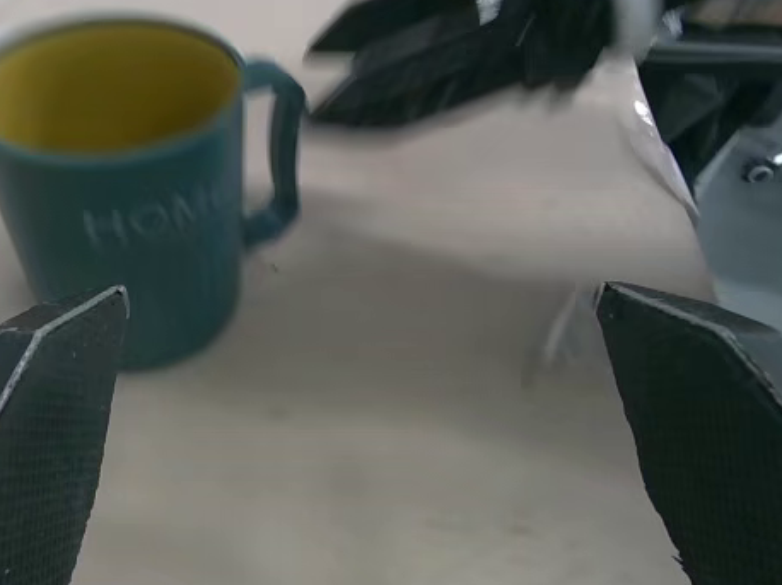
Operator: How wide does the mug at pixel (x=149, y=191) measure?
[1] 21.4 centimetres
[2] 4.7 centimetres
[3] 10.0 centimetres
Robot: [3] 10.0 centimetres
